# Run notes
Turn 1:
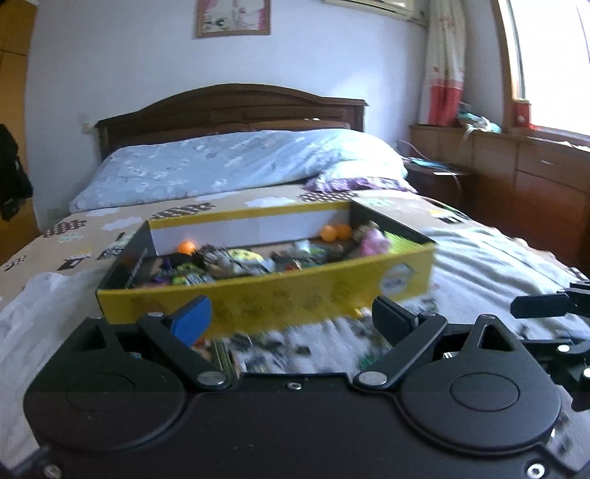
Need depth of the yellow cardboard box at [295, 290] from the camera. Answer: ~0.34 m.
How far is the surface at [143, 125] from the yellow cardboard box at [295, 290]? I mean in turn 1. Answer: ~1.97 m.
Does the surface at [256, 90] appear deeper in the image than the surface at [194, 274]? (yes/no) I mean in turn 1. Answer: Yes.
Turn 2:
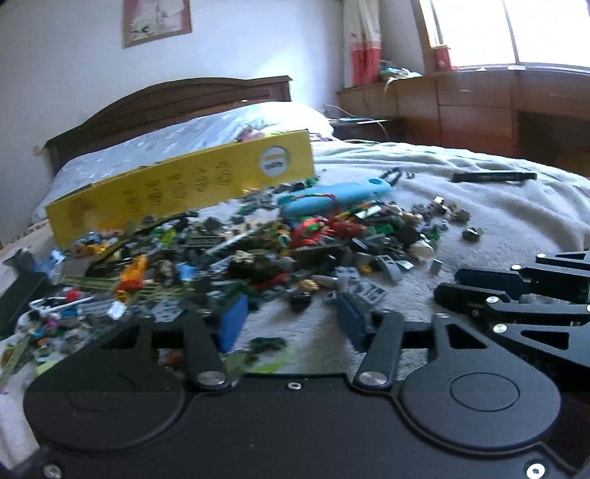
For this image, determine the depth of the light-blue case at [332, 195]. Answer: ~0.27 m.
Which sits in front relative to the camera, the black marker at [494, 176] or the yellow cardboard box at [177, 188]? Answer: The black marker.
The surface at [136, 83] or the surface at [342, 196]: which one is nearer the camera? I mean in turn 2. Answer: The surface at [342, 196].
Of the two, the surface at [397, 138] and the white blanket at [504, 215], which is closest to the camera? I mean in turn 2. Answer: The white blanket at [504, 215].
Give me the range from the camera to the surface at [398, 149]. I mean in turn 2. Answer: ~0.68 m.
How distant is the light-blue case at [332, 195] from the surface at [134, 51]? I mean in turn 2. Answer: ~2.32 m.
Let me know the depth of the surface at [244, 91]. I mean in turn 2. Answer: ~2.00 m.
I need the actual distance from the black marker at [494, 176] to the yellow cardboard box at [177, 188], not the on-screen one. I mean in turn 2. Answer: ~0.50 m.
